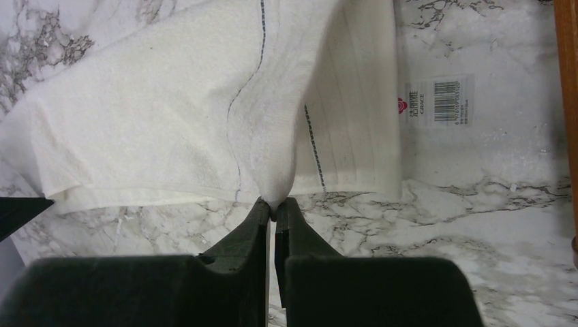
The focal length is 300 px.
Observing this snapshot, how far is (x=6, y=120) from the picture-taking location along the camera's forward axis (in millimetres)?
446

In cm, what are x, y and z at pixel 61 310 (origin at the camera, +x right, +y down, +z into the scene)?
(-2.3, 1.5, 3.0)

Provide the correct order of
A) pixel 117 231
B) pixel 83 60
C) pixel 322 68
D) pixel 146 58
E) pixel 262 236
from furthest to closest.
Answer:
pixel 117 231 > pixel 83 60 > pixel 146 58 > pixel 322 68 > pixel 262 236

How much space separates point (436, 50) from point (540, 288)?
157 mm

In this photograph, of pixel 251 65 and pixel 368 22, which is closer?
pixel 368 22

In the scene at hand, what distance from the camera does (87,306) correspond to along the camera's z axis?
30mm

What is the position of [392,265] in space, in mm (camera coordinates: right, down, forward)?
(11, 11, 33)

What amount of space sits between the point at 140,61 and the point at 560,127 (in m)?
0.304

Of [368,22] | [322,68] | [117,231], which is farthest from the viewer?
[117,231]

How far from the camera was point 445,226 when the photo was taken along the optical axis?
0.193 metres

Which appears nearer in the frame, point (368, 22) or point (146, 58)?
point (368, 22)

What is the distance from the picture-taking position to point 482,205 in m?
0.178

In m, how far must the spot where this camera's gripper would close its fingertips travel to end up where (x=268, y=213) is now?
0.032

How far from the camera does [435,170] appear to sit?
184 millimetres

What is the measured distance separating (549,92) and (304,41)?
0.437 ft

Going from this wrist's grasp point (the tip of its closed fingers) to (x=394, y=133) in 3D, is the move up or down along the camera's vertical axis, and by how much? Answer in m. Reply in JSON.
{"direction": "up", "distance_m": 0.039}

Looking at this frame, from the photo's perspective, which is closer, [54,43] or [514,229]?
[514,229]

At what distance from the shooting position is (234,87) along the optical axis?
227 mm

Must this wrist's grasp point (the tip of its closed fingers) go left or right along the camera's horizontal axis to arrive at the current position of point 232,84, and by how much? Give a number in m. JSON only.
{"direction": "left", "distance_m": 0.039}

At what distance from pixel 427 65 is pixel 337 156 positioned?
0.266ft

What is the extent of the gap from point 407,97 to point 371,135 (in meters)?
0.033

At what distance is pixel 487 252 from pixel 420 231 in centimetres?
4.1

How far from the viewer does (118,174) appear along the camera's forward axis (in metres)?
0.340

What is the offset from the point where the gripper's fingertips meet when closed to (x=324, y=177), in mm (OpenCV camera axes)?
(32, -9, 74)

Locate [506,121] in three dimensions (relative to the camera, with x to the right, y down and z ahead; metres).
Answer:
(0.117, -0.024, 0.158)

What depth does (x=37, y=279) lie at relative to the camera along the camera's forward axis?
32 millimetres

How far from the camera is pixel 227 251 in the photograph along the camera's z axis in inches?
3.14
